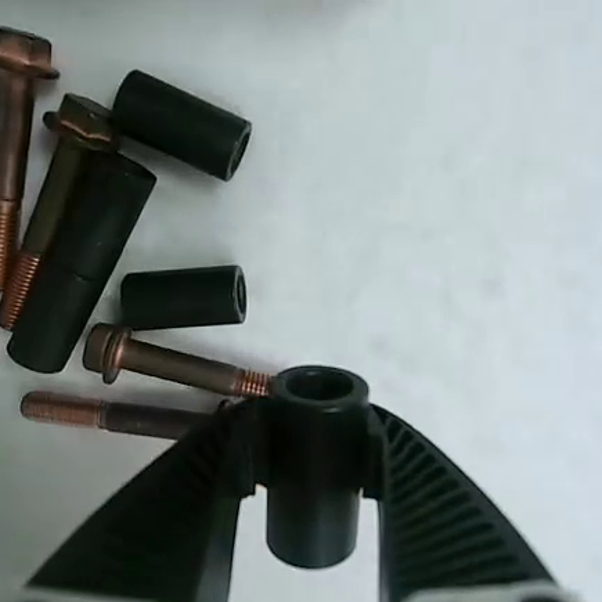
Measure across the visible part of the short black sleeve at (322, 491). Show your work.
Real size ≈ 4.1 cm
Edges: (322, 367), (322, 568)
Size in the image = 568 - 367 = 201 px
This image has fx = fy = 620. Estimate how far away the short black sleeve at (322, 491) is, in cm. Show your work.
Distance from the camera = focal length * real size / size in the image = 620 * 4.1 / 201 = 12.6 cm
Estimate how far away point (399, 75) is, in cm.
17.3
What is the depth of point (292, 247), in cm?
18.8
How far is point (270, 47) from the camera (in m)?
0.171
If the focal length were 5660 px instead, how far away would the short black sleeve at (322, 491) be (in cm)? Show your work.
Distance from the camera = focal length * real size / size in the image = 5660 * 4.1 / 201 = 115.5 cm
